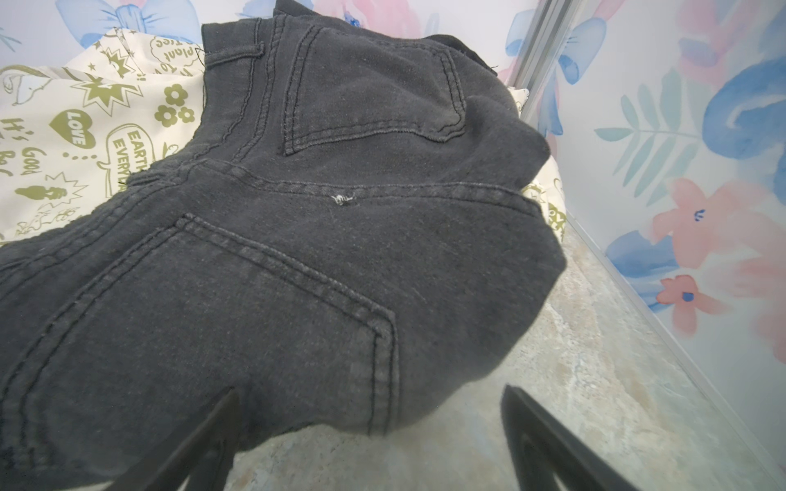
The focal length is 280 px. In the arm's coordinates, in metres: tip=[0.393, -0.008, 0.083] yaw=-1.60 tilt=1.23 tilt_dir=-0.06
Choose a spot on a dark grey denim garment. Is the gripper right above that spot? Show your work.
Dark grey denim garment: pixel (326, 263)
Spot straight below the gripper: (359, 444)
Error right in the image ≈ -0.019 m
Error up in the image ≈ 0.043 m
Image right, in the arm's axes = (cos(yaw), sin(yaw)) = (cos(-1.60), sin(-1.60)) = (-0.029, -1.000)
Image up, in the arm's axes = (-sin(yaw), cos(yaw)) = (1.000, -0.029)
Move = error right × image right + error up × image up = -0.019 × (-0.029, -1.000) + 0.043 × (1.000, -0.029) = (0.044, 0.018) m
New position = tip + move = (0.393, -0.008) + (0.044, 0.018) = (0.437, 0.010) m
Length of the move = √(0.044² + 0.018²) = 0.048 m
Lined up (within 0.02 m)? 0.048 ≥ 0.02, so no
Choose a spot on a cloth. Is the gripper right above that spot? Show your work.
Cloth: pixel (96, 116)
Spot straight below the gripper: (359, 444)
Error right in the image ≈ -0.224 m
Error up in the image ≈ 0.203 m
Image right, in the arm's axes = (cos(yaw), sin(yaw)) = (cos(-1.60), sin(-1.60)) = (-0.029, -1.000)
Image up, in the arm's axes = (-sin(yaw), cos(yaw)) = (1.000, -0.029)
Move = error right × image right + error up × image up = -0.224 × (-0.029, -1.000) + 0.203 × (1.000, -0.029) = (0.209, 0.218) m
New position = tip + move = (0.393, -0.008) + (0.209, 0.218) = (0.602, 0.210) m
Length of the move = √(0.209² + 0.218²) = 0.302 m
Lined up (within 0.02 m)? 0.302 ≥ 0.02, so no
